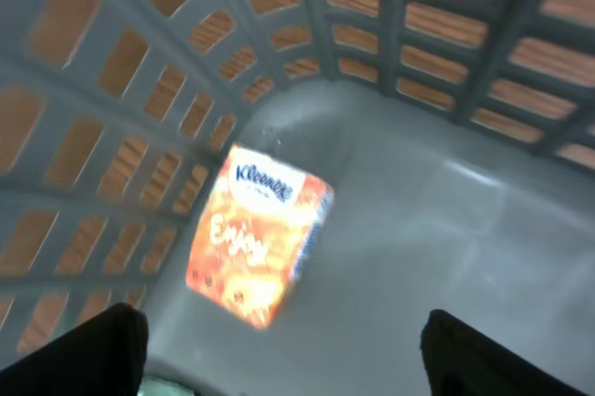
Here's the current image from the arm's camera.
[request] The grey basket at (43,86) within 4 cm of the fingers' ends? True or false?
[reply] false
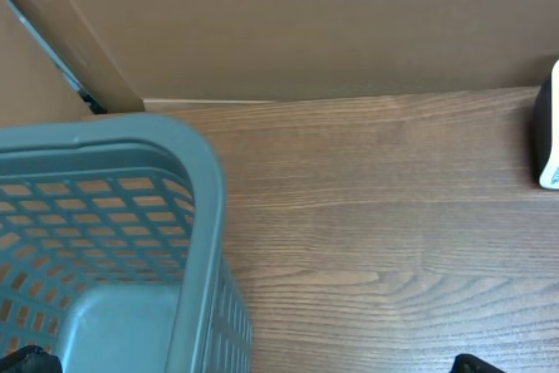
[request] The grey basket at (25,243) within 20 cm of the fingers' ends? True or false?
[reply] false
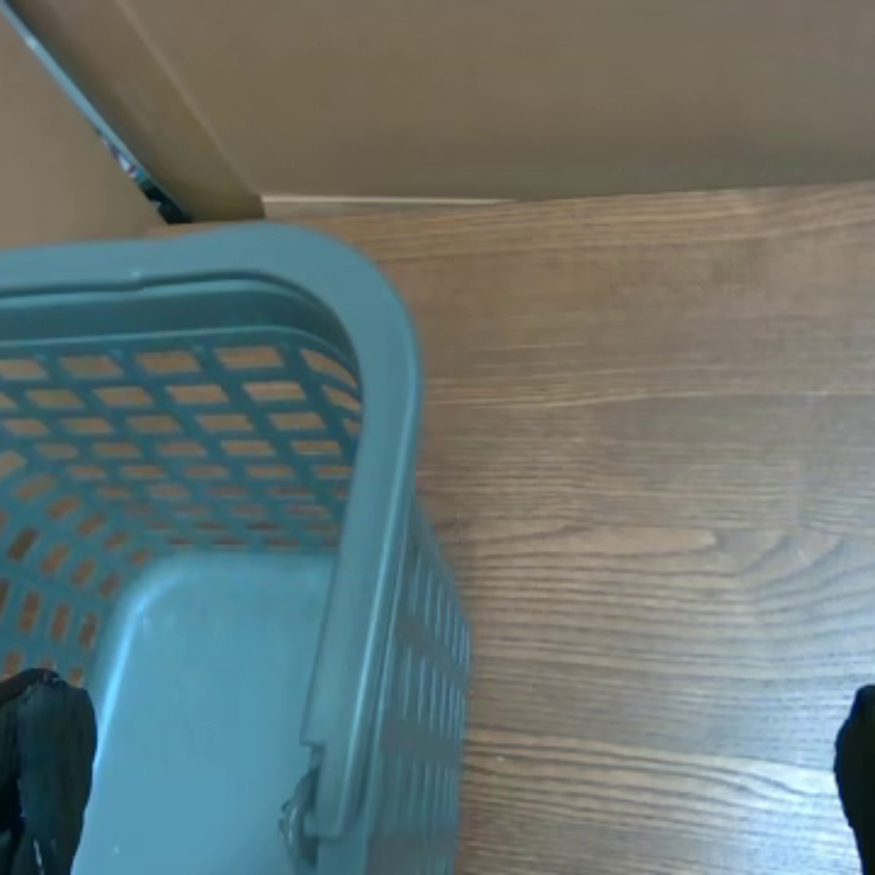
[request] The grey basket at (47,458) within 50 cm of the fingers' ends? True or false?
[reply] true
